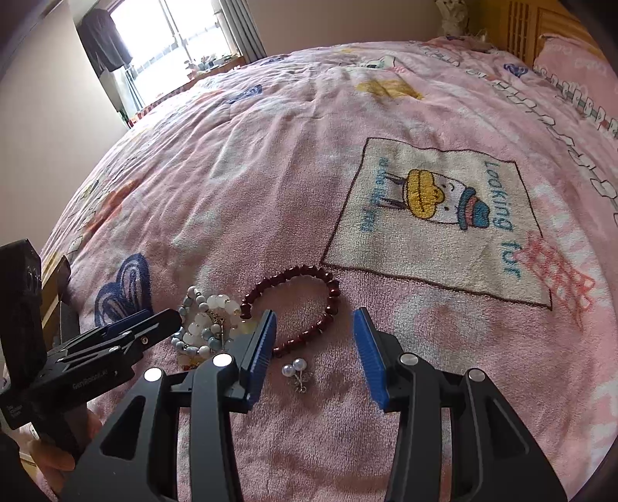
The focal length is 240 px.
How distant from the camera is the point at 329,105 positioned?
0.329 meters

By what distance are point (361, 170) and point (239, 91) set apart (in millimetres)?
587

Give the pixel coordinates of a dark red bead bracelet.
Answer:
(297, 304)

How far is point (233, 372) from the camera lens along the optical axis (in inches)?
2.83

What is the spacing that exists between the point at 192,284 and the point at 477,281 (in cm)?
22.5

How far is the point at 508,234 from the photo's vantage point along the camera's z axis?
0.472 feet

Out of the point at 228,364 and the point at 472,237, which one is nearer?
the point at 228,364

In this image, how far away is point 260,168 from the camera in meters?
0.246

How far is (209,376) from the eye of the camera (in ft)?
0.216

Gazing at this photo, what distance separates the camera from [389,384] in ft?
0.227

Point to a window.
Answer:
(181, 34)

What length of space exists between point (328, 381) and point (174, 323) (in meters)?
0.119

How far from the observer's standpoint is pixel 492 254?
0.141 m

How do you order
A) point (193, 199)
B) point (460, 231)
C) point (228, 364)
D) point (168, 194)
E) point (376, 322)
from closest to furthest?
1. point (228, 364)
2. point (376, 322)
3. point (460, 231)
4. point (193, 199)
5. point (168, 194)

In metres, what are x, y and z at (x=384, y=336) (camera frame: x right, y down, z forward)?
(0.031, 0.035, 0.095)

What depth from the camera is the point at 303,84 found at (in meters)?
0.431

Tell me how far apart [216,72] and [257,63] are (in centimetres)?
86.1

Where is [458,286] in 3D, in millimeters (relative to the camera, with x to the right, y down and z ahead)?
(96, 21, 134)

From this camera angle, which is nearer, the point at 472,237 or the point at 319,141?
the point at 472,237
